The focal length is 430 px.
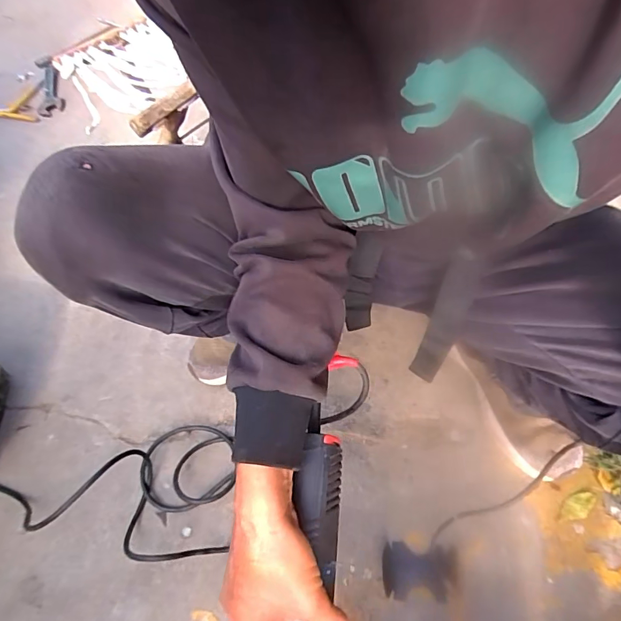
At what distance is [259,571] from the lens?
30.3cm

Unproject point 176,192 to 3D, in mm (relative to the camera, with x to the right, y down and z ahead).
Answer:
(-104, -91, 333)

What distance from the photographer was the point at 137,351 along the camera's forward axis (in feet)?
2.35

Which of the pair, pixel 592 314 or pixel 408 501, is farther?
pixel 408 501

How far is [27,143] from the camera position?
3.539 feet

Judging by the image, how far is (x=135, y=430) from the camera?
640 millimetres

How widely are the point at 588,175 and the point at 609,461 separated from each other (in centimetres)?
49.9

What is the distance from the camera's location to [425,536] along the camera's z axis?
54.4 centimetres

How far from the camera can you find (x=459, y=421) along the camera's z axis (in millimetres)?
598

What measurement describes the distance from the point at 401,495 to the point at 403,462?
4.4cm

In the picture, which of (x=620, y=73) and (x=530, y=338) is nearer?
(x=620, y=73)

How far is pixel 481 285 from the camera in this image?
0.40 m

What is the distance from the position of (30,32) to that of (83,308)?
126.1 cm

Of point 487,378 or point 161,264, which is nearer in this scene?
point 161,264

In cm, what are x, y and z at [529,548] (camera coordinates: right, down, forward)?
(26.6, 29.0, 52.2)

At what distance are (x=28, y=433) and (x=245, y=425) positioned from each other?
48.9 cm

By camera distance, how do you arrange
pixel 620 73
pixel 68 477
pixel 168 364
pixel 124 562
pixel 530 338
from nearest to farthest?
1. pixel 620 73
2. pixel 530 338
3. pixel 124 562
4. pixel 68 477
5. pixel 168 364

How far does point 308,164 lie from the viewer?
296 mm

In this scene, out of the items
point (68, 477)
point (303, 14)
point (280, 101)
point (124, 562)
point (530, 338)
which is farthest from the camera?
point (68, 477)

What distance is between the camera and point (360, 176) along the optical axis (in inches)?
11.77

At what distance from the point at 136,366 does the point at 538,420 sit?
0.60m

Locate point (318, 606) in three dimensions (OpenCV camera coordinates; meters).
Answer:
(0.006, 0.213, 0.309)

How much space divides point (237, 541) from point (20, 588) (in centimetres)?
42.5
